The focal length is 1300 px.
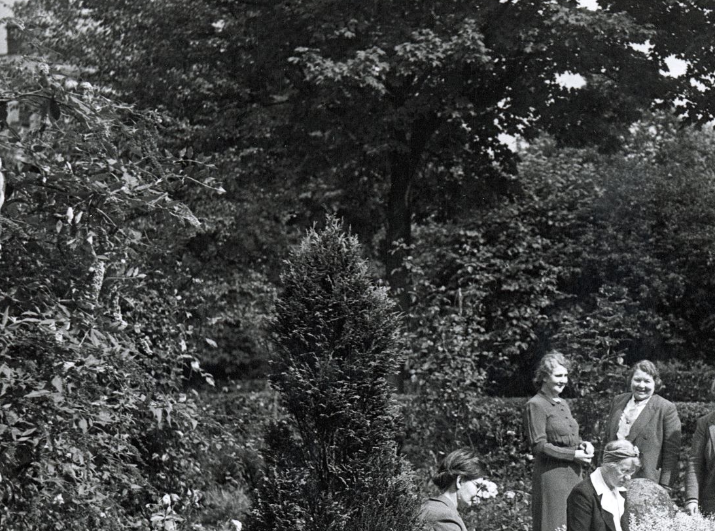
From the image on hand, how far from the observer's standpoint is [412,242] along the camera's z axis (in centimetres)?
1755

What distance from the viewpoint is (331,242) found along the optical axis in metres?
6.39

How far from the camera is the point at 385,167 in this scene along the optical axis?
1831 centimetres

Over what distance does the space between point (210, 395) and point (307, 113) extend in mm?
3912

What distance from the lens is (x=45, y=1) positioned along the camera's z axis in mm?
16177

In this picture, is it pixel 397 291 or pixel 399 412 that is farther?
pixel 397 291

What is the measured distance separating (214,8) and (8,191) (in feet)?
35.1

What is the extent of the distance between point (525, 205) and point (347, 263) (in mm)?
13696

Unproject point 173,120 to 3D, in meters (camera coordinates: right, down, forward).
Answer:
(-2.10, -1.66, 15.53)

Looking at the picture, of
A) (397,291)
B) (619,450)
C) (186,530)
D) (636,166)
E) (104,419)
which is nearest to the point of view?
(104,419)

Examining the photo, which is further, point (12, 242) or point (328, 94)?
point (328, 94)

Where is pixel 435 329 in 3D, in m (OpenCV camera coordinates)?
(0.81, 0.67, 13.54)

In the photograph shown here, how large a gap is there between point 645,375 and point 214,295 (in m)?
6.48

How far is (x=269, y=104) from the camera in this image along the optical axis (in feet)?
55.9

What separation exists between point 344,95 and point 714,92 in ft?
16.6

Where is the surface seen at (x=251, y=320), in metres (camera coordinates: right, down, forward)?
(-1.19, 0.64, 15.07)

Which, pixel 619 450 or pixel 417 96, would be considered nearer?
pixel 619 450

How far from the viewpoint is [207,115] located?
55.8 feet

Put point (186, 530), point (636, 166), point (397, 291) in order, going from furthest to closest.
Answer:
point (636, 166)
point (397, 291)
point (186, 530)

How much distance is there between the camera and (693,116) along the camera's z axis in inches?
699

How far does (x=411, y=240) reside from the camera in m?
17.9

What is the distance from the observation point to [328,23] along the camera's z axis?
636 inches

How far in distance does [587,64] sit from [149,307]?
11468 millimetres
